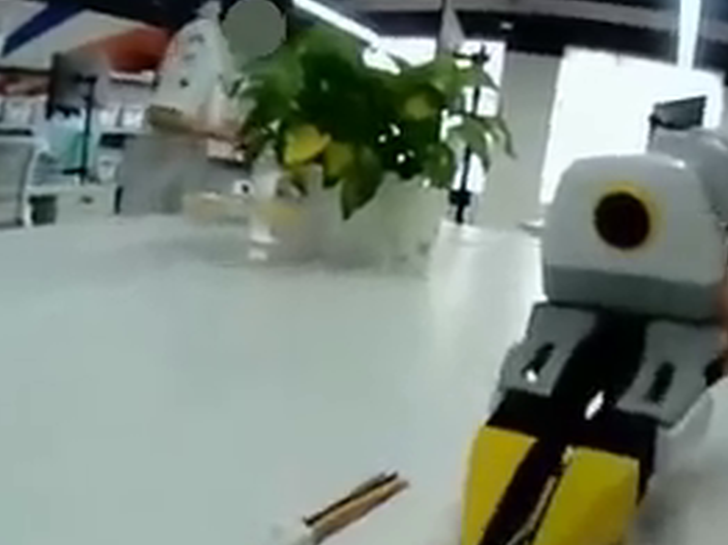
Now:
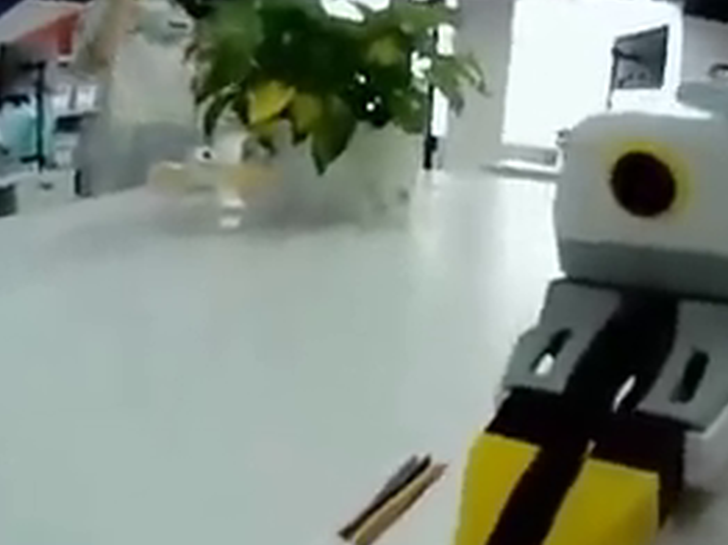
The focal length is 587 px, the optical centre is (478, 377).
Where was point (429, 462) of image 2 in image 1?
[395, 477]
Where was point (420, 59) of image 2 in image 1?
[451, 117]
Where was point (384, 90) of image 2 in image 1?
[416, 144]
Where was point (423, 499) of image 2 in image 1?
[387, 504]
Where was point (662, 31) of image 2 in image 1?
[700, 101]
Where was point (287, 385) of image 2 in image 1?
[288, 402]
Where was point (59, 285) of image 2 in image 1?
[93, 293]
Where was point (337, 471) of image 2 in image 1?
[317, 475]
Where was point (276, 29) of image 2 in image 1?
[315, 76]
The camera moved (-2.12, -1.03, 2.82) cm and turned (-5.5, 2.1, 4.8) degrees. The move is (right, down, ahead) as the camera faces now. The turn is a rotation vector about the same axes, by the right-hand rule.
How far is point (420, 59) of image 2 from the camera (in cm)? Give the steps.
In image 1: (451, 117)
Lens distortion: too large to triangulate
Depth ~ 63.4 cm
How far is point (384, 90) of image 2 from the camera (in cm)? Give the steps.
In image 1: (416, 144)
Lens distortion: too large to triangulate
Depth ~ 62.5 cm
